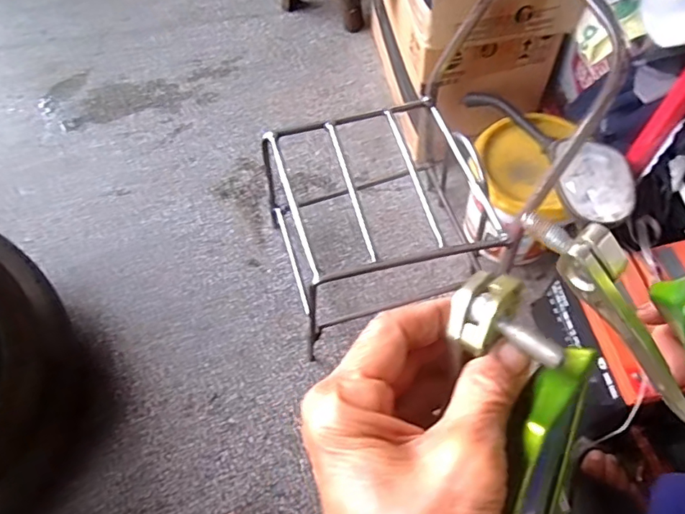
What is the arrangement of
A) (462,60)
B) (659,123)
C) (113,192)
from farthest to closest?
(113,192)
(462,60)
(659,123)

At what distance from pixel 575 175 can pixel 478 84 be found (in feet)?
0.689

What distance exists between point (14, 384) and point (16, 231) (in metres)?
0.359

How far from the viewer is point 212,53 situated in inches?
42.10

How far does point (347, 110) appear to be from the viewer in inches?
38.85

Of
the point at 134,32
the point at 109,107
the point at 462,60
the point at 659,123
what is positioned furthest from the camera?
the point at 134,32

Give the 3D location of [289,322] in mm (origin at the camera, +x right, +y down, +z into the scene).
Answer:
(-80, 99, 771)

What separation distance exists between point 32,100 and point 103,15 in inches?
10.69

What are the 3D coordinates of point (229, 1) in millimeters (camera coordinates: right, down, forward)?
(-255, -575, 1147)

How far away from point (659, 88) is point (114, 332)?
803 millimetres

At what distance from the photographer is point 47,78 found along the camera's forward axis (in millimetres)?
1051

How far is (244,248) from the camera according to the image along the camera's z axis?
841 mm

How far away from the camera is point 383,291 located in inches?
31.40

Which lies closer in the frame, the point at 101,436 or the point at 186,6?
the point at 101,436

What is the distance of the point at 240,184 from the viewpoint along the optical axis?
35.64 inches

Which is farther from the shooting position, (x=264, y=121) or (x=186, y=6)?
(x=186, y=6)

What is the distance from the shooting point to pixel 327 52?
106.8 cm

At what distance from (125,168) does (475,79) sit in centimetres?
62.6

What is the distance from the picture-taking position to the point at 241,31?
3.611ft

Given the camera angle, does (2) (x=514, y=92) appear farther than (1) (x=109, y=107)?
No

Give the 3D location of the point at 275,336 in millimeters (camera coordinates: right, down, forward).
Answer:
(-99, 119, 762)

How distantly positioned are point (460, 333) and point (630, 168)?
57.2cm

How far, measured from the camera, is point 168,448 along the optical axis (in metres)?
0.683
